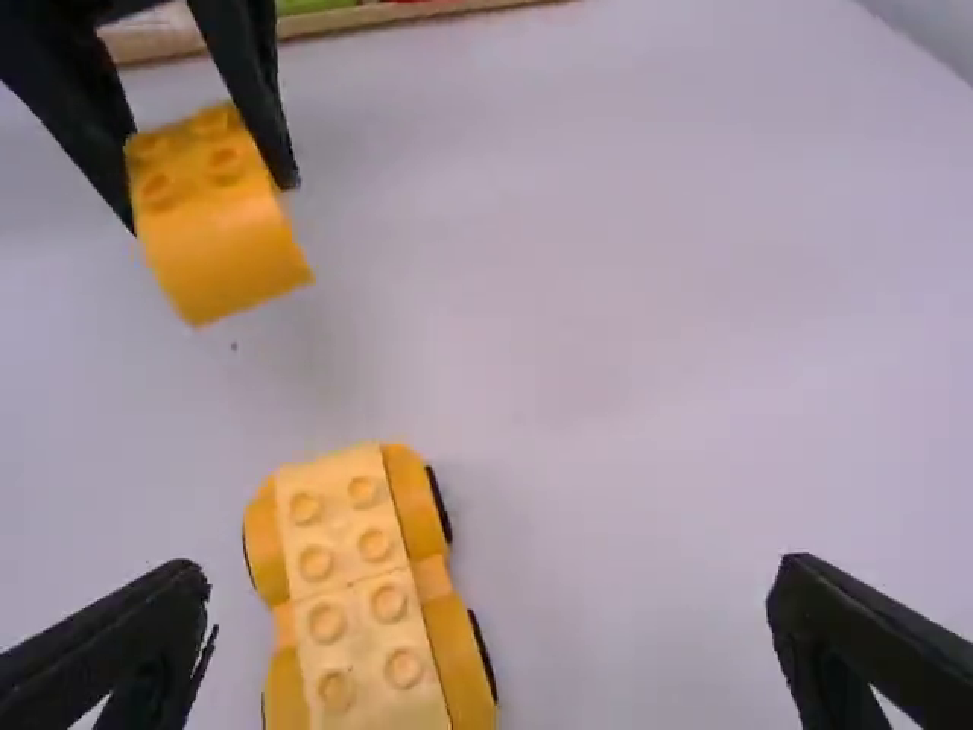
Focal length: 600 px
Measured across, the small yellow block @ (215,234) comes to 3 cm.
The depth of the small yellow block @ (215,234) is 13 cm.
